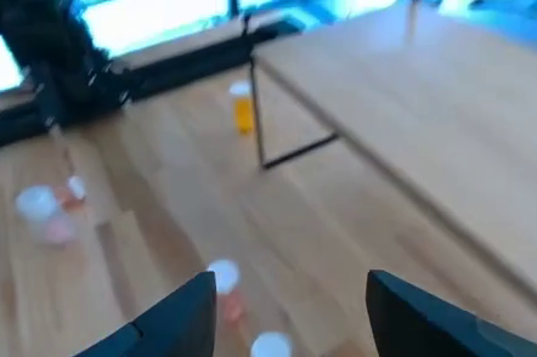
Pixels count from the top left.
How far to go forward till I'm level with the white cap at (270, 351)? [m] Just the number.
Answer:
0.120
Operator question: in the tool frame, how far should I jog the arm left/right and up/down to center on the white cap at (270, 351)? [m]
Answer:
0.005 left; 0.119 down
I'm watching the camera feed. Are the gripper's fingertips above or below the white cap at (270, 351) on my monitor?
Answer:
above
